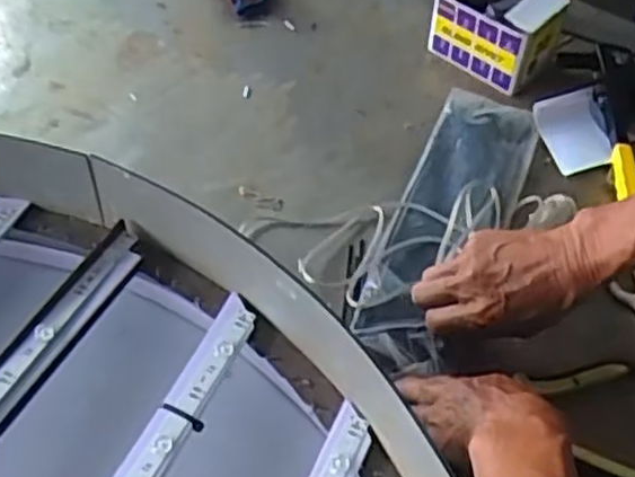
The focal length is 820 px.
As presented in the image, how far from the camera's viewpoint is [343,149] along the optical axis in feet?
2.660

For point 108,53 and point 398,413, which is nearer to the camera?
point 398,413

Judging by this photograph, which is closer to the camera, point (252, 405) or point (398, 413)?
point (398, 413)

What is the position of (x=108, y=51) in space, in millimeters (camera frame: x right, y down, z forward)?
(-229, -205, 894)

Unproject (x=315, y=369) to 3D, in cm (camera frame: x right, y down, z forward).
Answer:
(-0.2, 9.0, 56.5)

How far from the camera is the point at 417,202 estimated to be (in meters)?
0.756

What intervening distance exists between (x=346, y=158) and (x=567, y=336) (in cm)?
26.9

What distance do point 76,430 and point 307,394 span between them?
22.7cm

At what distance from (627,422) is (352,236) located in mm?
275

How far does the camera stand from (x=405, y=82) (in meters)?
0.887

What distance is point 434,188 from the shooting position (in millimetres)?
768

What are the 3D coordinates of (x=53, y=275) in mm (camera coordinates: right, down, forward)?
(-228, 32, 707)

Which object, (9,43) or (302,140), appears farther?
(9,43)

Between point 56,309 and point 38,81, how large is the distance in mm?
368

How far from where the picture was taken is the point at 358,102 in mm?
854

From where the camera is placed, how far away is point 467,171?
78.6 cm

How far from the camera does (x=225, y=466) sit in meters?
0.625

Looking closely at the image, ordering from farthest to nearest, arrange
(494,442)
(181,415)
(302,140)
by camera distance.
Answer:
(302,140) > (181,415) > (494,442)

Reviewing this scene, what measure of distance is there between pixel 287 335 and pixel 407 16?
1.657ft

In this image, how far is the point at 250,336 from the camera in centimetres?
57.6

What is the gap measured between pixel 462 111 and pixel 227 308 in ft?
1.225

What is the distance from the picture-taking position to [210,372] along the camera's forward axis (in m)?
0.552

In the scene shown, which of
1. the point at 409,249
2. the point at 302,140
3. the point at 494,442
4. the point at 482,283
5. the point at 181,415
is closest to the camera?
the point at 494,442
